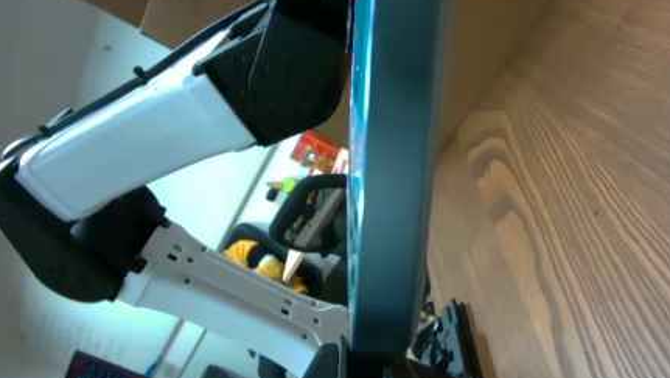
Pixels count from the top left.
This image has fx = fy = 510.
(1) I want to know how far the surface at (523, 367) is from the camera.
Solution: 470 mm.
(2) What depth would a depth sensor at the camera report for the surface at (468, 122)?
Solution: 889 mm.
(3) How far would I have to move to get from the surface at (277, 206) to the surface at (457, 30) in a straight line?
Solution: 1811 mm.
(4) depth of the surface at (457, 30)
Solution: 832 mm.
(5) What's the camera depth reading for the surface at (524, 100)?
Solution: 725 mm.
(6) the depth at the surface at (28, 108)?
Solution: 2543 mm.
